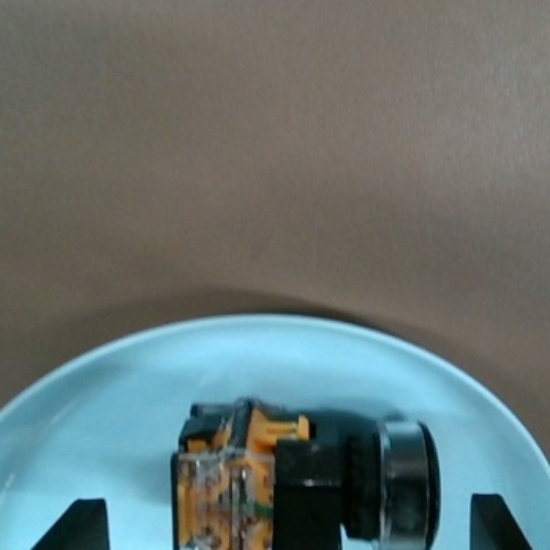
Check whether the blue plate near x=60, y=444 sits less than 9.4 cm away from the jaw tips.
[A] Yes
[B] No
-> A
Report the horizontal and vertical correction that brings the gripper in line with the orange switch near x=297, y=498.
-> 0.2 cm right, 0.9 cm up
